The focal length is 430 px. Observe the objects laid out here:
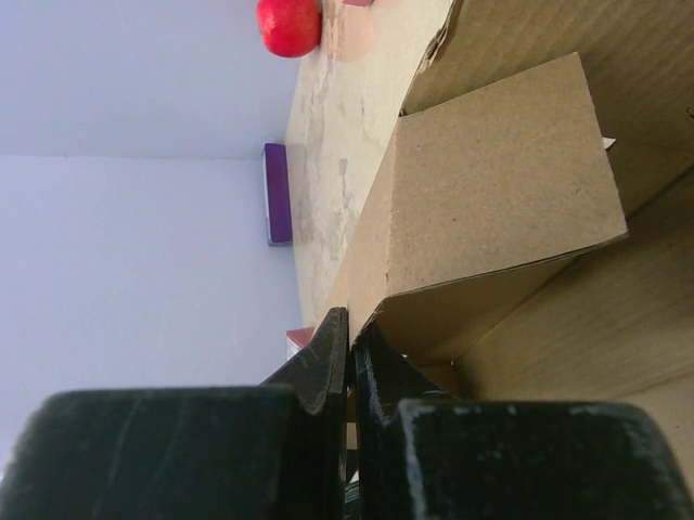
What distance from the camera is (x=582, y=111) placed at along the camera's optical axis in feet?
0.267

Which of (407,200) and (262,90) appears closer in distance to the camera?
(407,200)

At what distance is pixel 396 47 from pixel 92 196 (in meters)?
0.665

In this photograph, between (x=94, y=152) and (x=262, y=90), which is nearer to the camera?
(x=262, y=90)

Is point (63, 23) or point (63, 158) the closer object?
point (63, 23)

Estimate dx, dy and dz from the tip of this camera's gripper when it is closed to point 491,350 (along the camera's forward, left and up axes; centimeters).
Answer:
(7.4, -7.3, -2.6)

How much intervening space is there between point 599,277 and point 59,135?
0.829 meters

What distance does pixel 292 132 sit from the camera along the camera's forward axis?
0.728 meters

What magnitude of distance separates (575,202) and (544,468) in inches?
2.28

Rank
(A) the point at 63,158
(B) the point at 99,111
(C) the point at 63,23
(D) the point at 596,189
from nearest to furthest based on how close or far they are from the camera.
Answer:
1. (D) the point at 596,189
2. (C) the point at 63,23
3. (B) the point at 99,111
4. (A) the point at 63,158

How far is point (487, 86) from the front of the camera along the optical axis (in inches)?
3.68

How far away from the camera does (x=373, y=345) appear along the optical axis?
107mm

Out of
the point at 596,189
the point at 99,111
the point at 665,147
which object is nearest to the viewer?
the point at 596,189

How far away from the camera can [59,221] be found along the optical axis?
72.4cm

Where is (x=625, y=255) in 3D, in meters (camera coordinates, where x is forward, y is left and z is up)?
(0.150, -0.096, 0.004)

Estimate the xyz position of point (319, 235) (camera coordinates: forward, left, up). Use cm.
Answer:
(58.6, 5.0, 4.3)

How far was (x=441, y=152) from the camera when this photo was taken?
9.1 centimetres

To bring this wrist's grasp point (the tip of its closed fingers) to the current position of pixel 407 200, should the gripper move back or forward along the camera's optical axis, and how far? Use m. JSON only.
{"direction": "back", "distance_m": 0.059}

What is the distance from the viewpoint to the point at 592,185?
0.246 ft

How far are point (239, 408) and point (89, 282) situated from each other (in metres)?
0.805

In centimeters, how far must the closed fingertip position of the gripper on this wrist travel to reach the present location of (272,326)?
64.6

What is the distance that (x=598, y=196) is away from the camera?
0.242ft

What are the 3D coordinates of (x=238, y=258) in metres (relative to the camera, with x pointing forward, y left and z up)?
(0.792, 0.218, 0.015)

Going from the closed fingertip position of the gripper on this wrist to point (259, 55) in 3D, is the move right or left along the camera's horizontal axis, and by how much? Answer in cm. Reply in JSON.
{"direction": "left", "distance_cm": 13.7}

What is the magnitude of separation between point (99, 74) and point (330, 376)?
27.21 inches

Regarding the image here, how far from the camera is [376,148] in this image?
362mm

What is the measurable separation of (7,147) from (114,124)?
192mm
